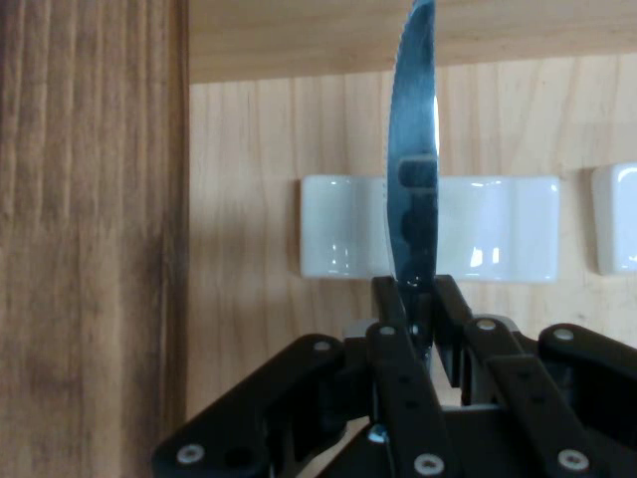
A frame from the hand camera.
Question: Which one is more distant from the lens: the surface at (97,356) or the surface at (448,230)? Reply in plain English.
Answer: That's the surface at (448,230).

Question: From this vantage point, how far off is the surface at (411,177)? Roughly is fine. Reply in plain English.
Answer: That's 18 centimeters.

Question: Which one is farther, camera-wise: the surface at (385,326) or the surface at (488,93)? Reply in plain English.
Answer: The farther one is the surface at (488,93).

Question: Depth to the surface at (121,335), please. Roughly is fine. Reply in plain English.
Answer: Maybe 16 centimeters.

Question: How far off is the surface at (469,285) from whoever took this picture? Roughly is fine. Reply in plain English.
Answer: 25 centimeters, roughly.

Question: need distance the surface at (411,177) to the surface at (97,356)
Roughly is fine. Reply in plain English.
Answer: That's roughly 10 centimeters.

